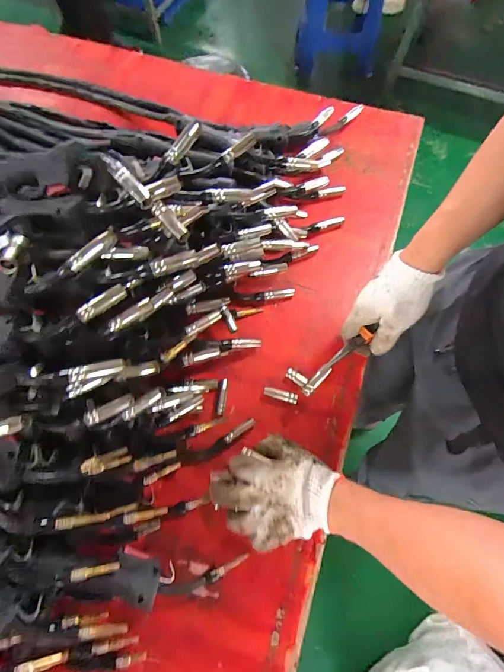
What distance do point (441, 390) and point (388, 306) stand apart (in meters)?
0.195

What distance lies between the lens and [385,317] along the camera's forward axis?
1.419 feet

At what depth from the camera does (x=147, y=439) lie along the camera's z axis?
477mm

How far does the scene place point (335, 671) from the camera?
103.9 centimetres

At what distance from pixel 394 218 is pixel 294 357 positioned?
0.329m

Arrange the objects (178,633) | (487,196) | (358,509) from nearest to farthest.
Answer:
1. (487,196)
2. (358,509)
3. (178,633)

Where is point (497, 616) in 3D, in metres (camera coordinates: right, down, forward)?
(0.171, 0.196, 0.241)

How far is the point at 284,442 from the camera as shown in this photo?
1.597 ft

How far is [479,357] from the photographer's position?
43.0 centimetres

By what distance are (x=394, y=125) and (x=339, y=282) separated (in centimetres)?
38.5

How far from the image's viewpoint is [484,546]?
0.917 ft

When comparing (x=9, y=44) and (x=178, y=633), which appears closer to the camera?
(x=178, y=633)

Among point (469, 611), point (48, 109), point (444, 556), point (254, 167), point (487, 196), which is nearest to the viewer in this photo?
point (469, 611)

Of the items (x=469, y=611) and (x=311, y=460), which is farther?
(x=311, y=460)

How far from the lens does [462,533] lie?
30.0cm

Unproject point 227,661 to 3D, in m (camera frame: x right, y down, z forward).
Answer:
(-0.031, 0.410, 0.435)

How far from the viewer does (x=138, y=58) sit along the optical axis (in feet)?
2.445

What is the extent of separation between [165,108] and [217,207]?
0.381 m

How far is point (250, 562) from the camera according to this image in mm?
470

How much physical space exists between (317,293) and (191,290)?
249 millimetres

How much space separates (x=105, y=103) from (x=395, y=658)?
5.132 feet

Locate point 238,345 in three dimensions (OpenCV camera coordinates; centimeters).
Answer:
(-2.2, 1.5, 54.4)

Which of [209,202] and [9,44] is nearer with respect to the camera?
[209,202]
